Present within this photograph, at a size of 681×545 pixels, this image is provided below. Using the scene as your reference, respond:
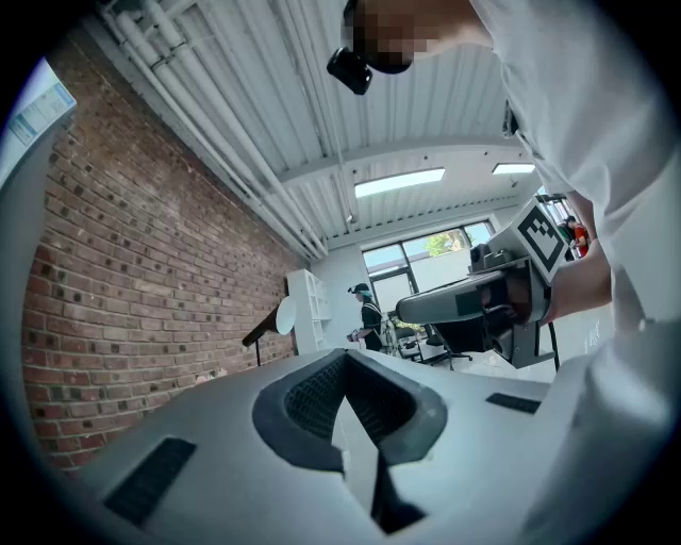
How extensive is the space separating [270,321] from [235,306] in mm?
783

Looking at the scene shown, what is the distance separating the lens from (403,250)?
334.1cm

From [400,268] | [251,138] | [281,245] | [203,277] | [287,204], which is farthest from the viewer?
[400,268]

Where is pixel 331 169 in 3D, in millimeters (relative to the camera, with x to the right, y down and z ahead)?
(-122, -1136, 1664)

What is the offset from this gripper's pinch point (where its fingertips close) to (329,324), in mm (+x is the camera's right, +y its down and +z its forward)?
(-251, 995, 2849)

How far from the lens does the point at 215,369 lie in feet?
2.40

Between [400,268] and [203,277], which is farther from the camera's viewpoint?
[400,268]

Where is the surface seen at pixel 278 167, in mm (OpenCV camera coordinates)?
(-771, -1228, 1680)

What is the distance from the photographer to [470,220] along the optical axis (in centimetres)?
291.0

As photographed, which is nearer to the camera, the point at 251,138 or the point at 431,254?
the point at 251,138

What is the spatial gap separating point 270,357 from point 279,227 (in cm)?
172.3

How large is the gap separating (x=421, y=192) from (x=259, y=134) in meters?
2.52

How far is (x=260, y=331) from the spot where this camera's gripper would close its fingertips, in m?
0.65

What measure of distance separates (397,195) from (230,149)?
2382 millimetres

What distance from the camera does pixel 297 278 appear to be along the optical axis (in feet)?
6.62

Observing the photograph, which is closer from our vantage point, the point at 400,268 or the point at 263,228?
the point at 263,228

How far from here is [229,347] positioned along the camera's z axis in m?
0.92

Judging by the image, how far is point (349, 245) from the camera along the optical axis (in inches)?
132.37

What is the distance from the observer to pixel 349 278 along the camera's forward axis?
10.427ft

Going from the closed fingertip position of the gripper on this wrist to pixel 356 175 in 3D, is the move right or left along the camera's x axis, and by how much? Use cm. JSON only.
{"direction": "right", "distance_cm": 18.8}

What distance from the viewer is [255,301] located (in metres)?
1.41

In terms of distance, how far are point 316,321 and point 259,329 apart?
1412 mm

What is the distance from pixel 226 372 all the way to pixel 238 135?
72.74 inches

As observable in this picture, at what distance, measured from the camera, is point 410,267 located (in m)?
3.23

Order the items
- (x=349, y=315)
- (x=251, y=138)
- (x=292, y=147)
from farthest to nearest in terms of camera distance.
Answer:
1. (x=349, y=315)
2. (x=292, y=147)
3. (x=251, y=138)

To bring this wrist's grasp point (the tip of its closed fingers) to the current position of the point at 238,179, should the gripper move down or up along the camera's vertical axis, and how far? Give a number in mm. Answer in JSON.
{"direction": "up", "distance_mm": 883}

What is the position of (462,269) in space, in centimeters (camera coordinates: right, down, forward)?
(256.4, 1.6, 296.9)
